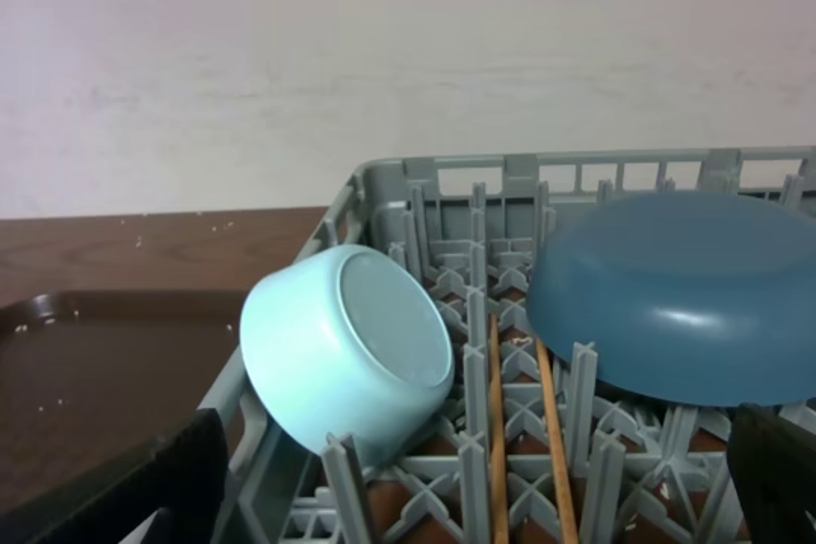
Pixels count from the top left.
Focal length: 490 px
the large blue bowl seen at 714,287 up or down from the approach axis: down
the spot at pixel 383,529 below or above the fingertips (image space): below
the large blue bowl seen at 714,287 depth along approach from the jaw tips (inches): 5.5
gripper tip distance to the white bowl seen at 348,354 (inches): 5.3
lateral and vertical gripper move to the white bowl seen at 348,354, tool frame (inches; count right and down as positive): (-2.3, +2.1)
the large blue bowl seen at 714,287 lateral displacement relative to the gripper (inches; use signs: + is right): +4.4
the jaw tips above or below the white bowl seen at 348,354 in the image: below
